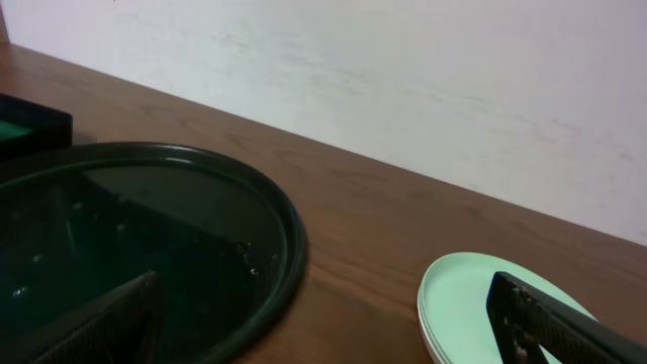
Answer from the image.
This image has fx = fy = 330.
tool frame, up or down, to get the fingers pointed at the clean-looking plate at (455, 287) down
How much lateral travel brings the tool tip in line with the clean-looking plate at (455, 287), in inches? 5.6 in right
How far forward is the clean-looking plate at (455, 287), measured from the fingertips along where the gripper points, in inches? 7.7 in
